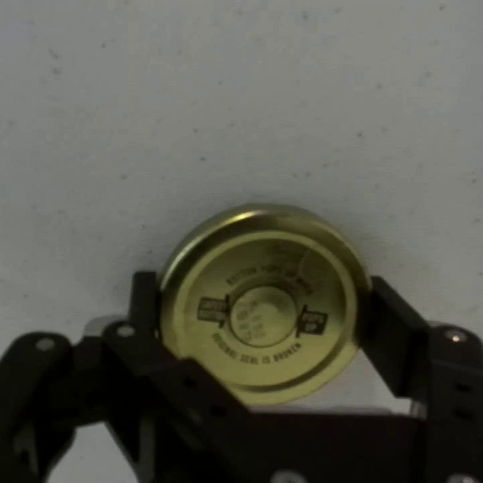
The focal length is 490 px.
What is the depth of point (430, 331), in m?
0.126
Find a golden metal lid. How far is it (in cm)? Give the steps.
Pixel: (265, 308)
Opposite edges: (184, 241), (351, 360)
Apparent span = sqrt((351 - 184)**2 + (360 - 241)**2) = 205 px
Actual span ~ 6.3 cm
Depth = focal length * actual span / apparent span = 490 * 6.3 / 205 = 15.1 cm
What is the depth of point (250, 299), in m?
0.144
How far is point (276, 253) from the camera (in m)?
0.141
